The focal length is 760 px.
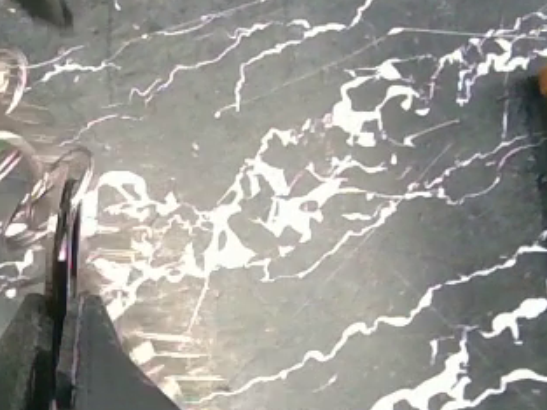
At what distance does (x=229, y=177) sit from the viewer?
342 mm

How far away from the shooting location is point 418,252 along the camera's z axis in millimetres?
367

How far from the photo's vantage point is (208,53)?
34.3cm

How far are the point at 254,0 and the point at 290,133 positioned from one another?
0.063 m

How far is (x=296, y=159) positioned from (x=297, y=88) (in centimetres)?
3.3

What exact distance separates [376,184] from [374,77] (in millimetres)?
49

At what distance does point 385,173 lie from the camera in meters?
0.365

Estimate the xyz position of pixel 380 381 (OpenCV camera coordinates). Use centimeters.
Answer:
(4.5, 7.9, 35.6)

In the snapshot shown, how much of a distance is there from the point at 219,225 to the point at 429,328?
10.7 centimetres

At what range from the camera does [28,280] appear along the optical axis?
310mm

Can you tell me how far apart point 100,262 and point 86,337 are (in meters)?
0.210

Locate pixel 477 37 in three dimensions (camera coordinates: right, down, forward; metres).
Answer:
(0.092, -0.078, 0.385)

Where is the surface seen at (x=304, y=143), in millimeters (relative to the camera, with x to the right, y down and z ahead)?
(12, -27, 354)

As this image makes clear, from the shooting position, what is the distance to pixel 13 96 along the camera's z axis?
0.314 metres

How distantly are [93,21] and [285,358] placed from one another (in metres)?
0.172

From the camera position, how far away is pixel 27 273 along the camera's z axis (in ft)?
1.016

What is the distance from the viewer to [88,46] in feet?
1.071

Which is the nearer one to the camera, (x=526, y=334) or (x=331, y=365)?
(x=331, y=365)

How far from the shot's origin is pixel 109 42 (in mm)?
330
